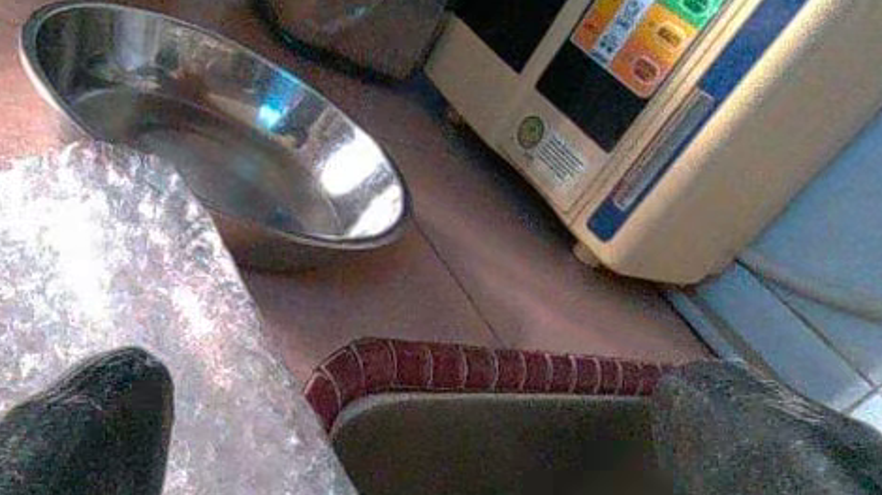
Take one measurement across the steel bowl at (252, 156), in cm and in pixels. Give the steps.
Actual size ≈ 15.3 cm
Edges: (57, 4), (371, 249)
Size in the image = √((371 − 57)² + (249 − 4)²) = 398 px
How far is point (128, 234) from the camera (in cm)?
19.0
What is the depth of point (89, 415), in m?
0.077
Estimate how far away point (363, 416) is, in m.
0.278
